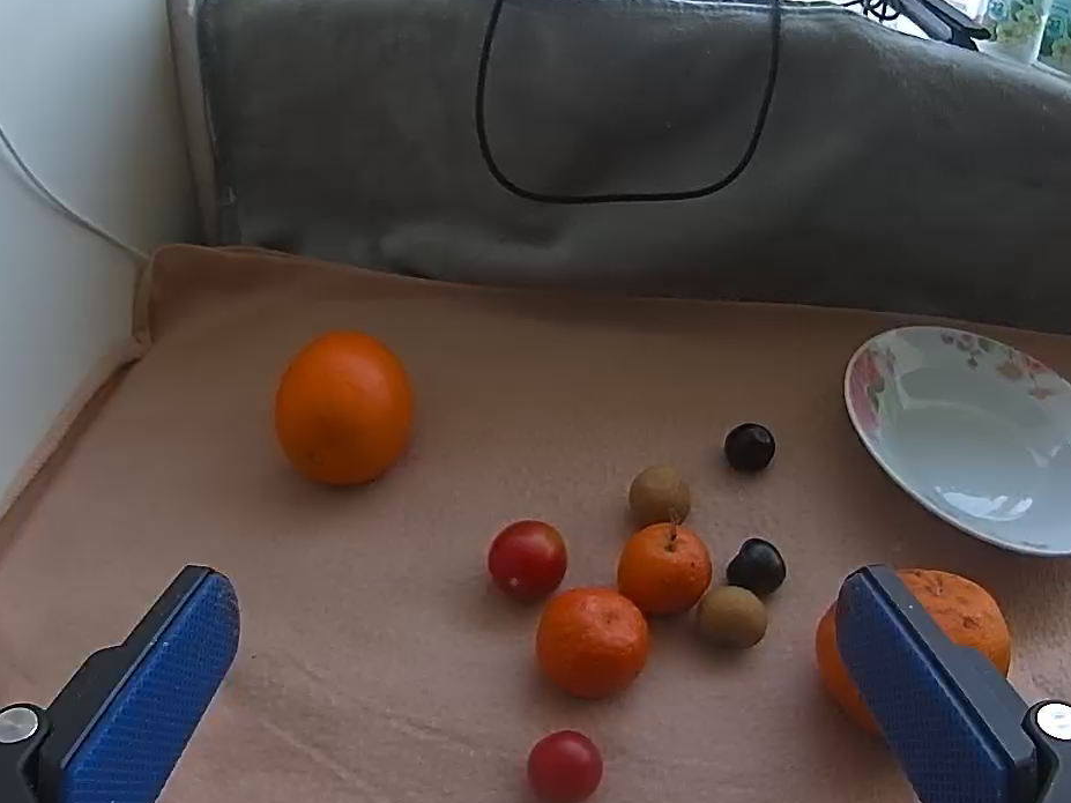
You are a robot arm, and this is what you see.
[request] The big orange at pixel 343,396 — how wide is it in reality? [centimeters] Return JSON.
[reply] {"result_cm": 6.1}
[request] What distance is the big orange at pixel 343,396 from the camera at? [centimeters] Return JSON.
[reply] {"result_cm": 29.6}
[request] Does the small red tomato at pixel 529,554 measure wider than 2cm across? Return JSON.
[reply] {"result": true}
[request] Not the pixel distance, the real one: how far is the big orange at pixel 343,396 from the floral plate at pixel 966,423? [centimeters] Return JSON.
[reply] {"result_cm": 33.7}
